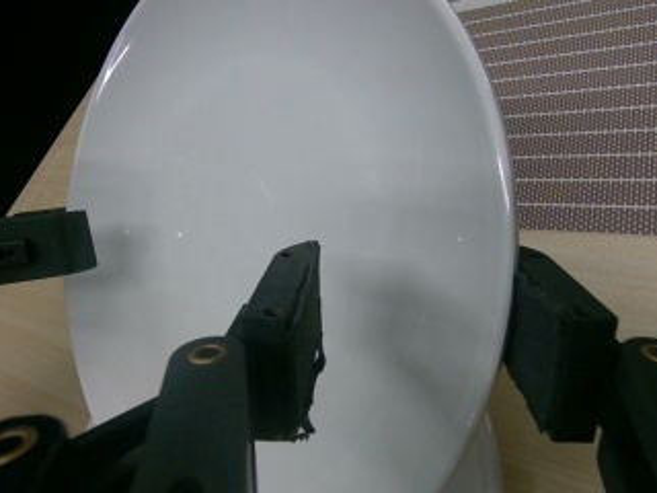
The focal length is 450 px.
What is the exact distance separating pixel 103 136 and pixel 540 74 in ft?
0.674

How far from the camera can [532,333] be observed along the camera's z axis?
0.073 m

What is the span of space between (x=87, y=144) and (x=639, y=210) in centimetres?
22.5

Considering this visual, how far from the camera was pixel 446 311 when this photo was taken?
0.085 m

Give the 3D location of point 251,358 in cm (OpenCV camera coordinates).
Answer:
(-1.2, 1.7, 7.0)

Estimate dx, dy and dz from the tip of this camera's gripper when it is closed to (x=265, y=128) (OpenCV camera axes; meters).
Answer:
(-0.038, -0.045, 0.035)

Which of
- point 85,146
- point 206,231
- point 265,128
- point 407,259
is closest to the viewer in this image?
point 407,259

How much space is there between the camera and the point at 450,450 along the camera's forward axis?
0.254ft

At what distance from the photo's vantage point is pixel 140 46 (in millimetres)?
174

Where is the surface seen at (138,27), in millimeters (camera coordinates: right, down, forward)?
(-70, -81, 171)

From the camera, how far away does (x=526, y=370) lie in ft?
0.245

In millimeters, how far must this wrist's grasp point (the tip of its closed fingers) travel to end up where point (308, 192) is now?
38

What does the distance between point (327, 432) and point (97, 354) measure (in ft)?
0.419

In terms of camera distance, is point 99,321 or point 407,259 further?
point 99,321

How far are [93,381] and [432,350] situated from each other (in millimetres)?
149

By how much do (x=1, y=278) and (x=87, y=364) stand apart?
1.73 inches

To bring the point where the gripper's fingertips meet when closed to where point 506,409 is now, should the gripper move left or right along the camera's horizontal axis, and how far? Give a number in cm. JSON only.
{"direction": "right", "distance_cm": 4.7}

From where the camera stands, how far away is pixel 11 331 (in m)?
0.362

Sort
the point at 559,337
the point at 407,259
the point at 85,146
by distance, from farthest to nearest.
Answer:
the point at 85,146 → the point at 407,259 → the point at 559,337

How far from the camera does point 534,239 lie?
0.182 metres

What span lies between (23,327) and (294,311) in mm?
365

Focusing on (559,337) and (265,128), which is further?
(265,128)

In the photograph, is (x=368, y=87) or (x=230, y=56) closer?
(x=368, y=87)

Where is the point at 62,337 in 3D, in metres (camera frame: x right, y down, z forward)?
(-0.183, 0.063, 0.324)

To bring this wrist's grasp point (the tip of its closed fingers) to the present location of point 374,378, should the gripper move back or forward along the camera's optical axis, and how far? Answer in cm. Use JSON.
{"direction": "back", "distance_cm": 1.8}

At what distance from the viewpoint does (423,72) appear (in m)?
0.088

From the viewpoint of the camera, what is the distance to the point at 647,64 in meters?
0.190
